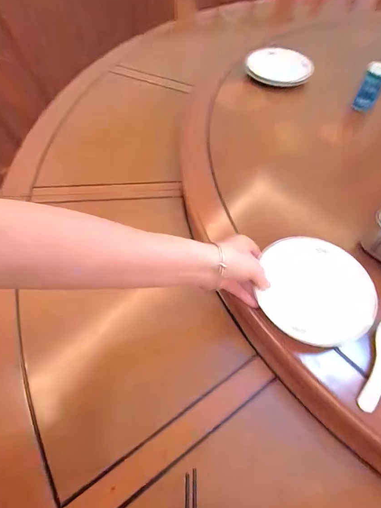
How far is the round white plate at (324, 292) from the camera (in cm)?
40.1
